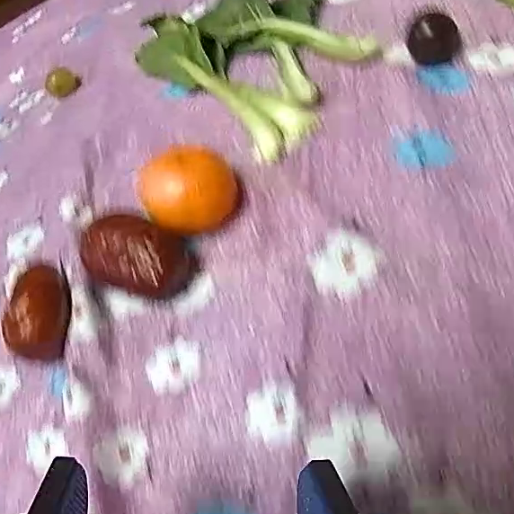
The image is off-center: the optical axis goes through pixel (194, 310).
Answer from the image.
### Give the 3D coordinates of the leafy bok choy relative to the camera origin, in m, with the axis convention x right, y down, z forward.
[0.030, -0.180, 0.283]

